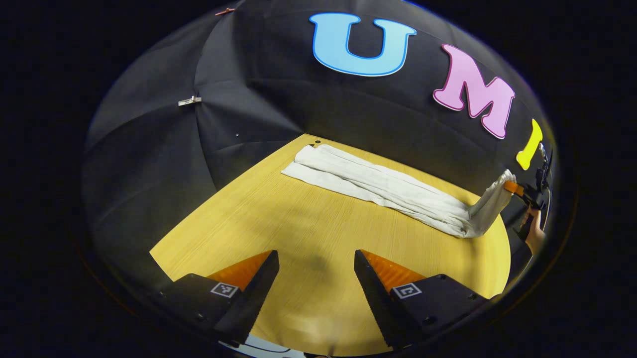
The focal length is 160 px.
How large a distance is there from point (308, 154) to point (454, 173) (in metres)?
0.595

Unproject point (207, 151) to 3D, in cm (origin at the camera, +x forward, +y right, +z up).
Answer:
(57.4, -49.0, 15.6)

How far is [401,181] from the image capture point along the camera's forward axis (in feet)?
1.581

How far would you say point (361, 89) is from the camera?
40.8 cm

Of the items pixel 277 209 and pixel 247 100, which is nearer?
pixel 277 209

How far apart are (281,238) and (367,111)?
1.620ft

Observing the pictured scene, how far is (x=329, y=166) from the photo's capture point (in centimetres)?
49.9

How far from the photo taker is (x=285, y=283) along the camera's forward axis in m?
0.218

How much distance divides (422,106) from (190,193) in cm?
101.1

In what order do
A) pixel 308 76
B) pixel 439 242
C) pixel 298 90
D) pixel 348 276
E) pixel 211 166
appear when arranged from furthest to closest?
pixel 211 166 > pixel 298 90 > pixel 308 76 > pixel 439 242 > pixel 348 276

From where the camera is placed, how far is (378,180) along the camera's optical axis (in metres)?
0.471

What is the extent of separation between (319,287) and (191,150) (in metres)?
0.719

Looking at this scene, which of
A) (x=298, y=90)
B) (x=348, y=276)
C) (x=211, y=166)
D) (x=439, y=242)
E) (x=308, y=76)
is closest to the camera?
(x=348, y=276)

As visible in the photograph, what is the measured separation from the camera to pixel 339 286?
22.3cm

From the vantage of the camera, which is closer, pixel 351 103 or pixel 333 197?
pixel 333 197

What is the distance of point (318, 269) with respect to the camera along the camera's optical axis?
0.816 ft

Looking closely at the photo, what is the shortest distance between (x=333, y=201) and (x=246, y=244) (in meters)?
0.237

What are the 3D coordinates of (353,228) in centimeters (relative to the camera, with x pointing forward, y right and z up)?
(33.5, 7.8, -11.7)

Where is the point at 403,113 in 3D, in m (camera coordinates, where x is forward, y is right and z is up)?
(0.414, 0.276, 0.253)

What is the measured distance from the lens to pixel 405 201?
1.337 feet

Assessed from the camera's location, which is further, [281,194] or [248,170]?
[248,170]

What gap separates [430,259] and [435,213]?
0.545ft

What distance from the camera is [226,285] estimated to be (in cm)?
6.9
